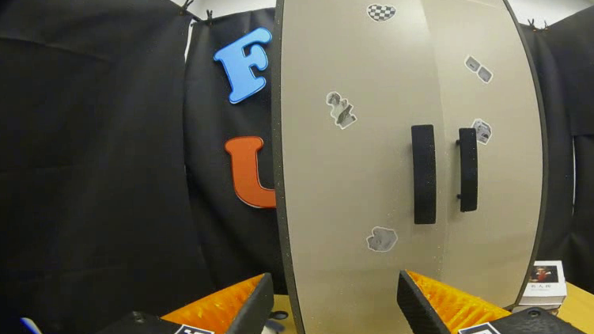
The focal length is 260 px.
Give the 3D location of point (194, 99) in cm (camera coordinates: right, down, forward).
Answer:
(-47.4, -34.3, 105.5)

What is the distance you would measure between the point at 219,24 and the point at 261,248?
124.4 centimetres

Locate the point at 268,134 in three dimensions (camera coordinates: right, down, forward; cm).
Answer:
(-12.0, -15.3, 103.7)

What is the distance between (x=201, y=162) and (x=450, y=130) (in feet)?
3.263

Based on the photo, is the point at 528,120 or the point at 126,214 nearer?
the point at 528,120

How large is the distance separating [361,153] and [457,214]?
7.51 inches

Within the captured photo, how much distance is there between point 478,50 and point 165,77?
1.082 metres

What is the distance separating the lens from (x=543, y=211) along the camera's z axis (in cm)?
30.4

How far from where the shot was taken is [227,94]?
105.4 centimetres

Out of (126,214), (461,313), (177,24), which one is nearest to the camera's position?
(461,313)

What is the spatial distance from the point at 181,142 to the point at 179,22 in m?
0.653

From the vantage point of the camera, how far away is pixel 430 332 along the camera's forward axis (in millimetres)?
73

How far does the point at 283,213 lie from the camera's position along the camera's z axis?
42.1cm

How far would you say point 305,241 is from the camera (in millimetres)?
408

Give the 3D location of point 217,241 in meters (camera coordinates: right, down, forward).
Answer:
(-0.380, 0.385, 1.093)

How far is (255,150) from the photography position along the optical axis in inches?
40.75

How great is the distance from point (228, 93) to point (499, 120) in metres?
1.019

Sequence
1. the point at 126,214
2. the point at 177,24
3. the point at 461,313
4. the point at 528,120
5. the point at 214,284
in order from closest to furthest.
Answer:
the point at 461,313, the point at 528,120, the point at 126,214, the point at 177,24, the point at 214,284

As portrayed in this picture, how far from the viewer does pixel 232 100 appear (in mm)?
1055

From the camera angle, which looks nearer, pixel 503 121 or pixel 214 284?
pixel 503 121

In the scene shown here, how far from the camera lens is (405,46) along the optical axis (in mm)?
340

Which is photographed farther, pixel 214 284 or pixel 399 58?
pixel 214 284

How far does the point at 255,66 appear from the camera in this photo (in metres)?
1.037
